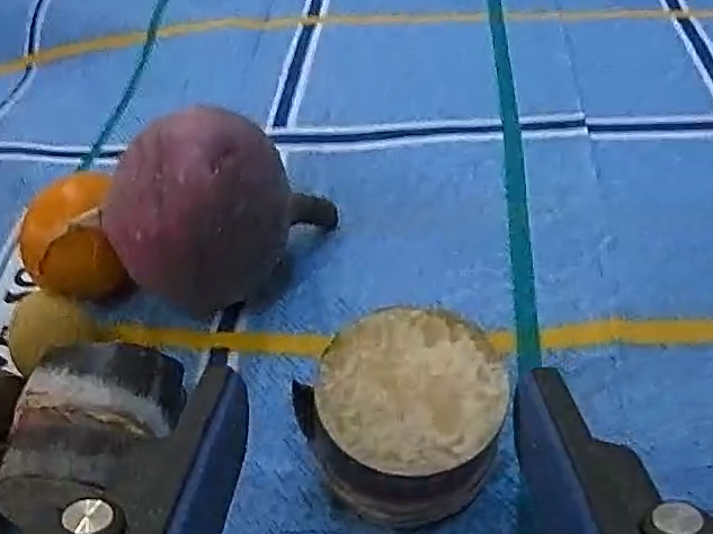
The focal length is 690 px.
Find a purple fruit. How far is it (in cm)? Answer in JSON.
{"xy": [196, 215], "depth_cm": 15.7}
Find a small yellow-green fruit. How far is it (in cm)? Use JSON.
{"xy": [45, 322], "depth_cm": 16.1}
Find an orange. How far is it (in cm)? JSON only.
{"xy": [71, 256], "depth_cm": 17.4}
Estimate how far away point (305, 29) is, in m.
0.282
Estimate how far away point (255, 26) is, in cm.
29.4
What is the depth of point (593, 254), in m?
0.172
